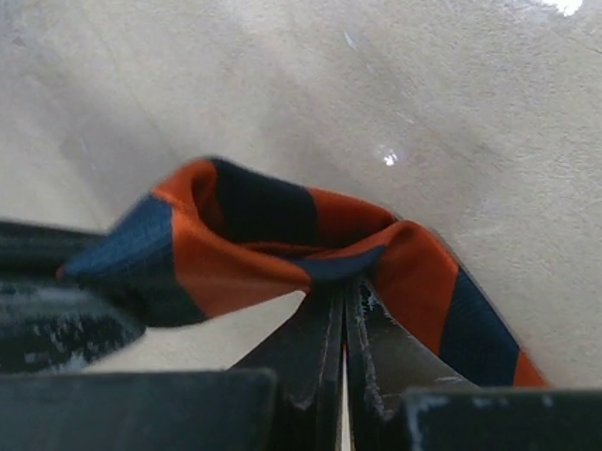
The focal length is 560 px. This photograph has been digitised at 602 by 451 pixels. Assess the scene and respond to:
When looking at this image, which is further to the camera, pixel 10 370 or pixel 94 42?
pixel 94 42

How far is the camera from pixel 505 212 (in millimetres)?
132

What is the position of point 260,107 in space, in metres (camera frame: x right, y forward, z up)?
(-0.011, 0.161, 0.034)

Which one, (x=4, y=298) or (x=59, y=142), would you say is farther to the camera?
(x=59, y=142)

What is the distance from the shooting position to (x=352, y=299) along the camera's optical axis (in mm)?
121

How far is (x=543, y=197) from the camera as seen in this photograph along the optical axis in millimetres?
127

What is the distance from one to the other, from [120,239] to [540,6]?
103 millimetres

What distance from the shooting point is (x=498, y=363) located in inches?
5.26

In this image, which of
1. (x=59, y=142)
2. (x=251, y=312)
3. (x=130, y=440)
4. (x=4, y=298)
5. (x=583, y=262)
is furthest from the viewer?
(x=59, y=142)

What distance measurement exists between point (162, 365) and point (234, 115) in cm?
9.3

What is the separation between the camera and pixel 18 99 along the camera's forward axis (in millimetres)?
211

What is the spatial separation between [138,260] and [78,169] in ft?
0.427

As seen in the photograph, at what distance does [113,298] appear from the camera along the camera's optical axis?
0.093 metres

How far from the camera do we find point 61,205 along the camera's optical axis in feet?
0.689

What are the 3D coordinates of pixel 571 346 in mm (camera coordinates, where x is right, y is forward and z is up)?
(66, 130, -30)

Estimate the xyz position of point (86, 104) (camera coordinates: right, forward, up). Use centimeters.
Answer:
(-7.3, 19.5, 4.2)

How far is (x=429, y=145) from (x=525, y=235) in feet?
0.107

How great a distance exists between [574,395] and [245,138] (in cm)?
14.2

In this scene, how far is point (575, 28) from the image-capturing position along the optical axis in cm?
11.7

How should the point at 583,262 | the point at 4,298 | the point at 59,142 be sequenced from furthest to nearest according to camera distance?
the point at 59,142 → the point at 583,262 → the point at 4,298

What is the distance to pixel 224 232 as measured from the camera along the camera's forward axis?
10.6 centimetres

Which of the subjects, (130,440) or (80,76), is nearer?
(130,440)

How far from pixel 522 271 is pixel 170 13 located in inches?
5.01
